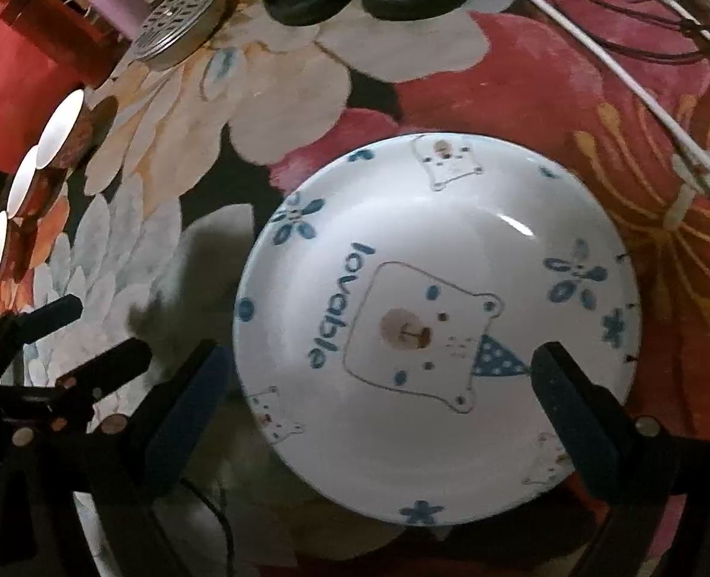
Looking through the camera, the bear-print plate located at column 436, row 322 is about seven inches away.
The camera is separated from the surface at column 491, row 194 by seven inches.
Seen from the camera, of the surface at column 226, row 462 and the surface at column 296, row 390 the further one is the surface at column 226, row 462.
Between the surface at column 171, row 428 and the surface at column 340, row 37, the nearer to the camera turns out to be the surface at column 171, row 428.
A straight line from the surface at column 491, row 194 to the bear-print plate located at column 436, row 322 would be three inches long.
